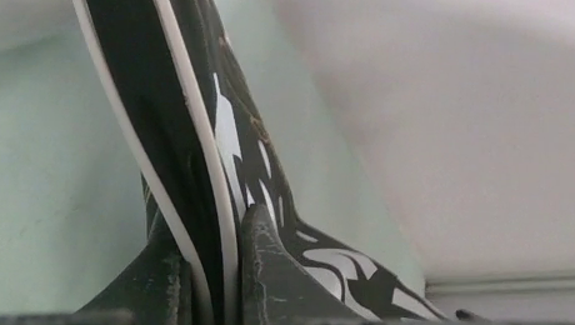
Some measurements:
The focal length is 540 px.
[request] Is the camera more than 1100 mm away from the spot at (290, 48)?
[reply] no
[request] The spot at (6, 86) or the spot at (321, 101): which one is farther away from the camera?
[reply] the spot at (321, 101)
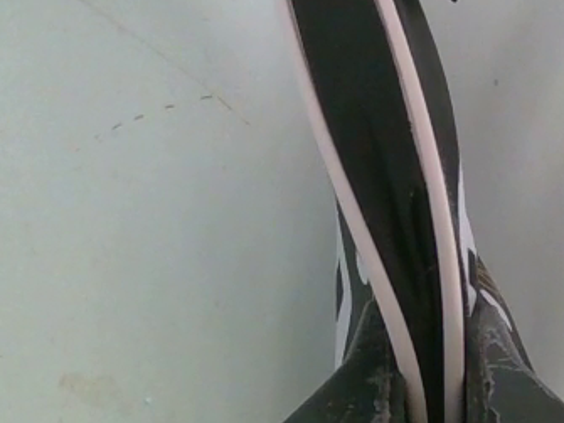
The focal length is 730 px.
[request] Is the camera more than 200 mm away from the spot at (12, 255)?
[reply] yes
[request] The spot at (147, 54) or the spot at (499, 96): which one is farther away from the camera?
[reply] the spot at (499, 96)
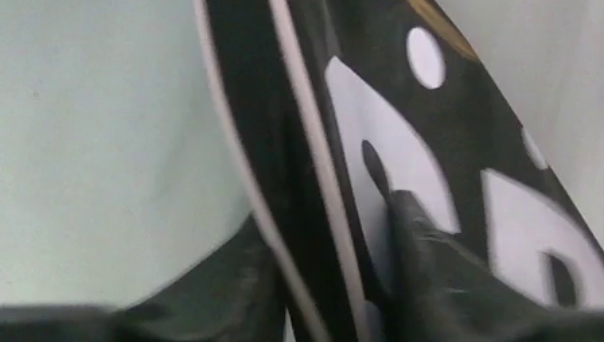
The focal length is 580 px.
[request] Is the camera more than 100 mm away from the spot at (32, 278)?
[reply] yes
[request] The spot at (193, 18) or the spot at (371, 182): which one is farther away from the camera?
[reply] the spot at (193, 18)
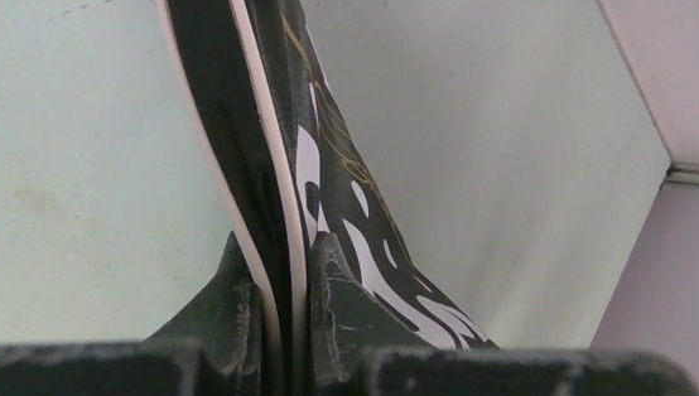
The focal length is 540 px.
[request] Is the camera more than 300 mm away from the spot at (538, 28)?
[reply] yes
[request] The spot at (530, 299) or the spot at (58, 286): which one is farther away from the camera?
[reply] the spot at (530, 299)
